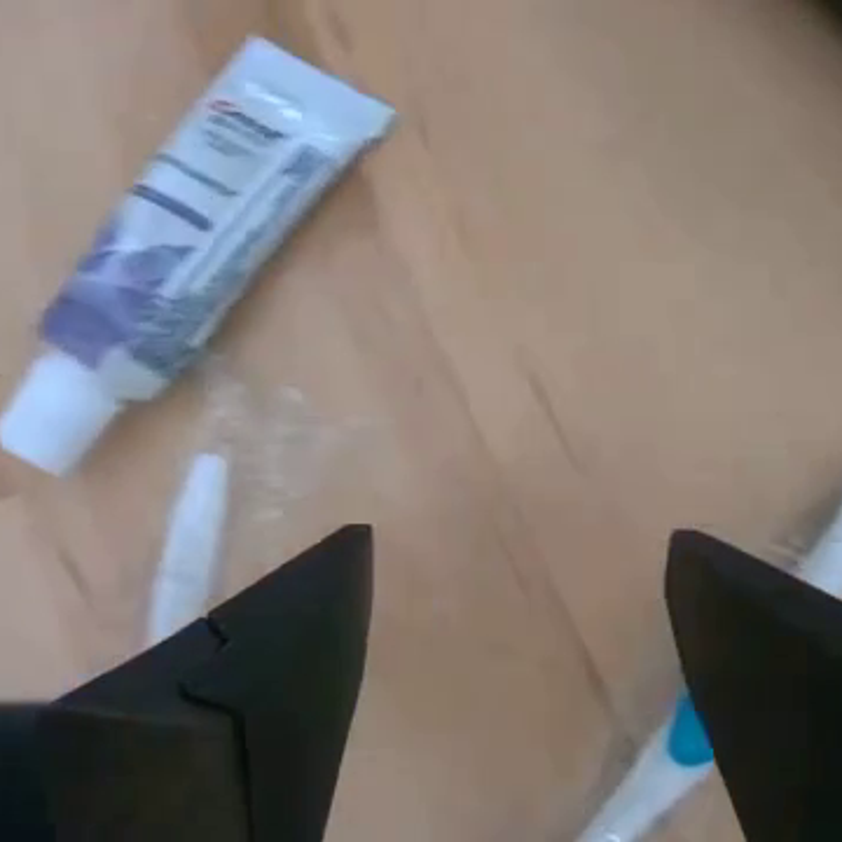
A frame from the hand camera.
Coming at the toothpaste tube from the side nearest the gripper: is that from the right or left in the image? Answer in JSON.
Answer:
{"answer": "right"}
If the camera pans steadily, which direction, right or left, keeps the toothpaste tube in view the longest? Answer in JSON.
Answer:
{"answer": "left"}
